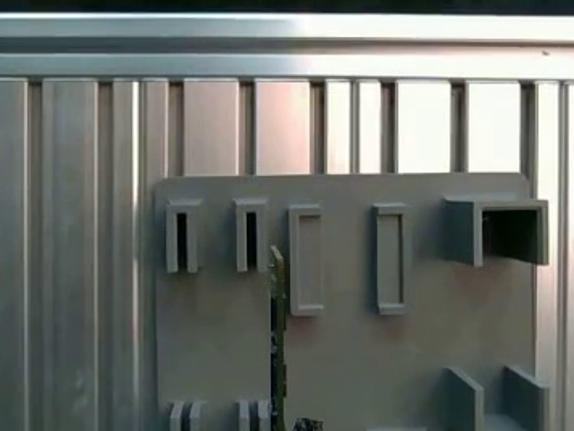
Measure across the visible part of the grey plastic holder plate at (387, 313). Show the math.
Actual size ≈ 20.8 cm
Edge pixels: (156, 339), (532, 349)
Size in pixels = √((532 - 156)² + (349 - 339)²) = 376 px
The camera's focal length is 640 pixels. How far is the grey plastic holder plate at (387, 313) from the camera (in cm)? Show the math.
Distance from the camera = focal length × actual size / size in pixels = 640 × 20.8 / 376 = 35.4 cm
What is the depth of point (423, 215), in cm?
35.1
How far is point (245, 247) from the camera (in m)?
0.329
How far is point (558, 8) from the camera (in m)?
1.137
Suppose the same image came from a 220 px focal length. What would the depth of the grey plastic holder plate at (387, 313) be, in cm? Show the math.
Distance from the camera = focal length × actual size / size in pixels = 220 × 20.8 / 376 = 12.2 cm
